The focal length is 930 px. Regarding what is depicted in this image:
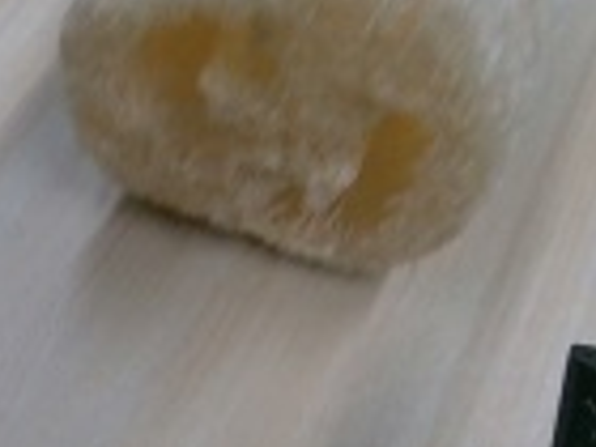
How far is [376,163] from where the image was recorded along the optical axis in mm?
130

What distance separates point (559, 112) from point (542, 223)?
2.6 cm

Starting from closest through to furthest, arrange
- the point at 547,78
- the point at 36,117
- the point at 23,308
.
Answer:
the point at 23,308
the point at 36,117
the point at 547,78

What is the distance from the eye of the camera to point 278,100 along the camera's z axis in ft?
0.404

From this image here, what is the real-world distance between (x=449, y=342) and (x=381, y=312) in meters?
0.012

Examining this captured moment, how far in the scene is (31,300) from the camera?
14.5 cm

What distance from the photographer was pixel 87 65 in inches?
4.89

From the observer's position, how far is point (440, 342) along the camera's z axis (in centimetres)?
15.5

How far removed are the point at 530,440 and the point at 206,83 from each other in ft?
0.245

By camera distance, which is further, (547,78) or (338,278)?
(547,78)

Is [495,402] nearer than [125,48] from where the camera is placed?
No

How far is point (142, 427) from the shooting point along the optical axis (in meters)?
0.137

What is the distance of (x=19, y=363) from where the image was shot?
5.43 inches

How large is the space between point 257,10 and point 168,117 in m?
0.025

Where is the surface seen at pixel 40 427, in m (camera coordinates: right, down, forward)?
(-0.039, 0.031, 0.133)

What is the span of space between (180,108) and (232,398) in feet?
0.149

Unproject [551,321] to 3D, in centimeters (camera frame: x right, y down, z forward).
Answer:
(4.0, 1.7, 16.2)

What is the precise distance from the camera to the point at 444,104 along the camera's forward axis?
0.119 m

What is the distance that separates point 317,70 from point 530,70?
29mm

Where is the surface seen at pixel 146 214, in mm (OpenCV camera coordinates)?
(-26, -2, 158)

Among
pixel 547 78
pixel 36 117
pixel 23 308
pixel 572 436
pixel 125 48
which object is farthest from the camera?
pixel 547 78

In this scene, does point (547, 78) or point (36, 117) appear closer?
point (36, 117)

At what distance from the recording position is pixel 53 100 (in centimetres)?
16.8
